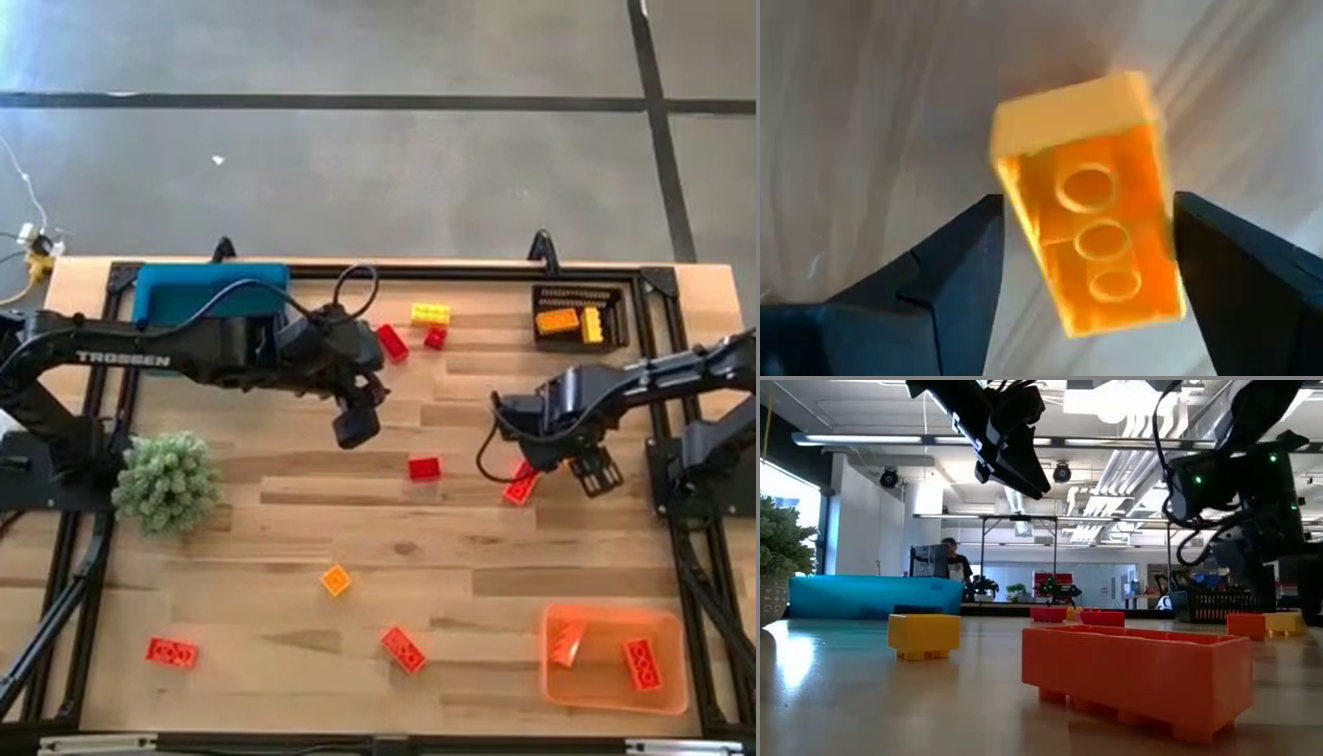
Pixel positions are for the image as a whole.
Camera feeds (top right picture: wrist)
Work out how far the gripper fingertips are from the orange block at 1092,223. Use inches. 0.5
